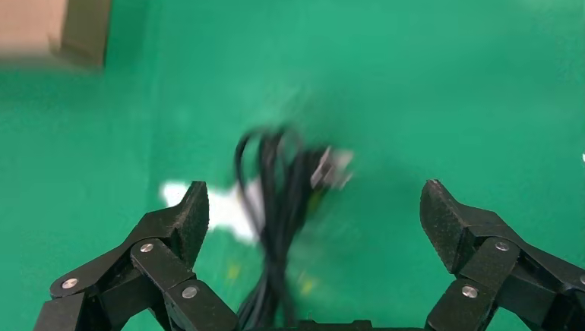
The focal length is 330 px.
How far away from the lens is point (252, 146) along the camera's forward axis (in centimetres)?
27.8

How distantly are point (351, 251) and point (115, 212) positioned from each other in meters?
0.215

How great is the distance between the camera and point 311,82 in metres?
0.274

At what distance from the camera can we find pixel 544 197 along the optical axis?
23.1cm

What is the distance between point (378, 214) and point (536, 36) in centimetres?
17.5

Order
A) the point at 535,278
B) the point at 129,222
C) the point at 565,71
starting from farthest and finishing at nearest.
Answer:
the point at 129,222 > the point at 565,71 > the point at 535,278

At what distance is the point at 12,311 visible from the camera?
31.8cm

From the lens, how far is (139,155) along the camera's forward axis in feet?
0.986

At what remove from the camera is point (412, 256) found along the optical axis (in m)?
0.251

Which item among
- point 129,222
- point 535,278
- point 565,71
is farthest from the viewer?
point 129,222

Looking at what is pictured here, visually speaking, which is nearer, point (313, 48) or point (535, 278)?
point (535, 278)

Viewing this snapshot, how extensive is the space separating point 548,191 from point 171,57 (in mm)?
321

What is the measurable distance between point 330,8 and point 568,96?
0.621ft

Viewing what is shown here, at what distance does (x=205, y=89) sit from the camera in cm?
29.2

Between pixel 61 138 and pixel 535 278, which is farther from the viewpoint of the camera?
pixel 61 138

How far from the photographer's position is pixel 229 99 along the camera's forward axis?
287 mm

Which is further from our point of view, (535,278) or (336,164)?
(336,164)

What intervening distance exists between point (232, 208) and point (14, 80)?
10.52 inches

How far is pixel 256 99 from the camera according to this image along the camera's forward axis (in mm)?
282

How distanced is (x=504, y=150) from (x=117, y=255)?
0.253m

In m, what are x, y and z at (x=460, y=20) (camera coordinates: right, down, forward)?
(0.128, -0.111, 0.253)

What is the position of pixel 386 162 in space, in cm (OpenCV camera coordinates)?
(7.3, -0.3, 25.7)

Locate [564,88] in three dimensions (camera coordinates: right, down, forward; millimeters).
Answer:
(195, -55, 234)
